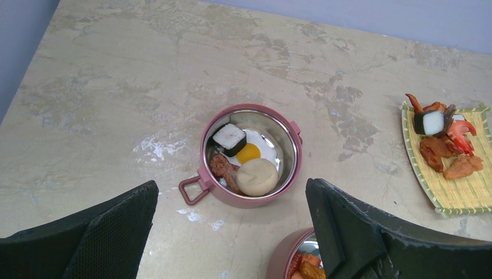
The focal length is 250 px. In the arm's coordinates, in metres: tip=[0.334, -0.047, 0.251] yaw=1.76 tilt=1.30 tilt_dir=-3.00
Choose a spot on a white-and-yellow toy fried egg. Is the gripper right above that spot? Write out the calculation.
White-and-yellow toy fried egg: pixel (257, 149)
Going straight down, the gripper lands at: (215, 230)
Offset right in the image ≈ 0.059 m
Offset up in the image ≈ 0.123 m
Image right, in the arm's axes = (cos(yaw), sin(yaw)) = (cos(1.76), sin(1.76)) = (-0.188, 0.982)
Image up, in the arm's axes = (-sin(yaw), cos(yaw)) = (-0.982, -0.188)
Move = offset right × image right + offset up × image up = 0.059 × (-0.188, 0.982) + 0.123 × (-0.982, -0.188) = (-0.132, 0.035) m
New position = tip + move = (0.334, -0.047) + (-0.132, 0.035) = (0.202, -0.012) m
Distance to move = √((-0.132)² + 0.035²) = 0.137 m
Lined up (within 0.02 m)? 0.137 ≥ 0.02, so no
